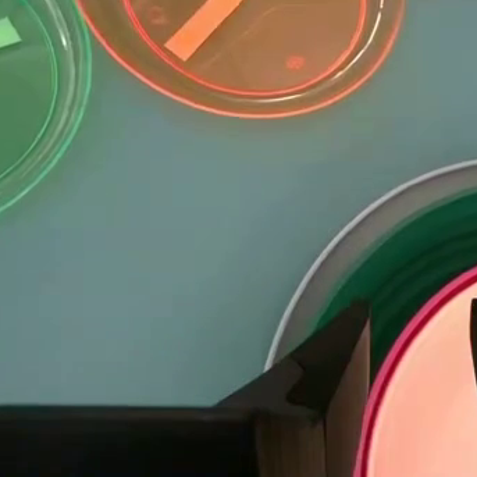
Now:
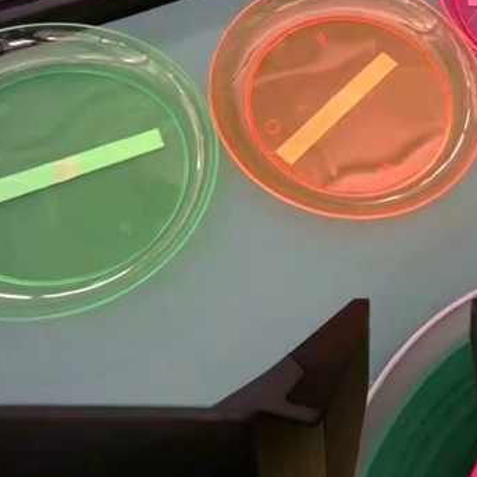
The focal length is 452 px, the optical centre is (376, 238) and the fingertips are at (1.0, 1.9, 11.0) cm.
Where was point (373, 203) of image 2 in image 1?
[282, 101]
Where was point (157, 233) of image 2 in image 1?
[27, 147]
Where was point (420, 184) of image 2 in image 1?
[333, 77]
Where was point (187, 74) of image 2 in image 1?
out of view
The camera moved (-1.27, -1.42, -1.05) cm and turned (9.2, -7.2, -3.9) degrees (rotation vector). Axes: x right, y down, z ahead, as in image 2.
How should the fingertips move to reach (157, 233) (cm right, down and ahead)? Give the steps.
Same point in image 1: (27, 147)
Lens distortion: small
Corrected for the turn = (27, 147) rotated by (-9.2, 7.2, 3.9) degrees = (120, 206)
Disparity in x = 120 - 157 = -37 px
Pixels from centre = 120 - 376 = -256 px
Depth = (focal length · move right - pixels from centre · move ahead) / disparity = (452 · (-1.27) - (-256) · (-1.05)) / (-37) = (-574.04 - 268.8) / (-37) = -842.84 / (-37) = 22.8 cm
Right of the camera ≈ -11.2 cm
Down from the camera ≈ -0.2 cm
From the fingertips = (right, down, depth) - fingertips = (-11.2, -0.2, 22.8) - (1.0, 1.9, 11.0) = (-12.2, -2.1, 11.8) cm
Between the fingers? no
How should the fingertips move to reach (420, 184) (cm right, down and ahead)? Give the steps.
Same point in image 1: (333, 77)
Lens distortion: small
Corrected for the turn = (333, 77) rotated by (-9.2, 7.2, 3.9) degrees = (399, 155)
Disparity in y = 155 - 184 = -29 px
Pixels from centre = 155 - 238 = -83 px
Depth = (focal length · move down - pixels from centre · move ahead) / disparity = (452 · (-1.42) - (-83) · (-1.05)) / (-29) = (-641.84 - 87.15) / (-29) = -728.99 / (-29) = 25.1 cm
Right of the camera = (x - centre x) · depth / focal length = (420 - 376) · 25.1 / 452 = 2.4 cm
Down from the camera = (y - centre y) · depth / focal length = (184 - 238) · 25.1 / 452 = -3.0 cm
From the fingertips = (right, down, depth) - fingertips = (2.4, -3.0, 25.1) - (1.0, 1.9, 11.0) = (1.4, -4.9, 14.1) cm
Between the fingers? no
